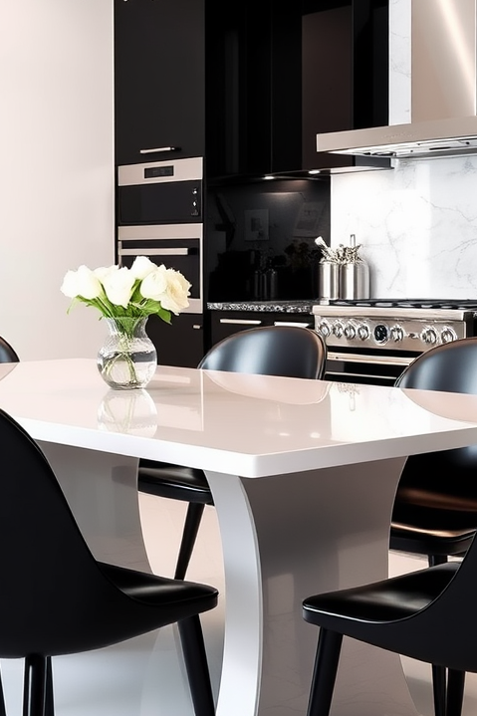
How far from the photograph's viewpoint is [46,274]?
5528 millimetres

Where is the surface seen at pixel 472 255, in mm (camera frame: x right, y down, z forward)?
(972, -428, 5074)

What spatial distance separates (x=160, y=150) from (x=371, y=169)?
97cm

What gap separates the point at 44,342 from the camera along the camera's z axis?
5.54m

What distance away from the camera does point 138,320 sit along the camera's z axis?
266cm

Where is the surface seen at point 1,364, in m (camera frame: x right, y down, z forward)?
(-0.67, 0.02, 3.36)

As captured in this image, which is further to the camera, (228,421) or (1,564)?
(228,421)

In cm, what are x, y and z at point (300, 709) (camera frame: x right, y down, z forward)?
(11, 66, 228)

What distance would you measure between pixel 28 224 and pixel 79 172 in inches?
15.5

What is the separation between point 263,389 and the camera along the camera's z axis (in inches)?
108

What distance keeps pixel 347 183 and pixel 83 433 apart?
3.72m

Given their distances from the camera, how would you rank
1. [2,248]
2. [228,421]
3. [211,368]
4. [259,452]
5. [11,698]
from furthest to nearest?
1. [2,248]
2. [211,368]
3. [11,698]
4. [228,421]
5. [259,452]

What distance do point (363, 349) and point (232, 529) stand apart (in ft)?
8.33

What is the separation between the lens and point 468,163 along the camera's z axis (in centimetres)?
505

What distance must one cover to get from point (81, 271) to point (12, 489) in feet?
3.09

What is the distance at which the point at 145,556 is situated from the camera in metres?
3.20

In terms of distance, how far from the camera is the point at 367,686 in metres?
2.42

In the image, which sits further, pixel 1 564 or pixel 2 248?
pixel 2 248

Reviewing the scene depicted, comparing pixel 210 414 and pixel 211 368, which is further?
pixel 211 368

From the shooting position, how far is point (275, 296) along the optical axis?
18.3 ft

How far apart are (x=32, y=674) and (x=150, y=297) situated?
0.96 metres

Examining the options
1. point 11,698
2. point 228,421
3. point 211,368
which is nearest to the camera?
point 228,421

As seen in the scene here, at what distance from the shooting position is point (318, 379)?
312 centimetres
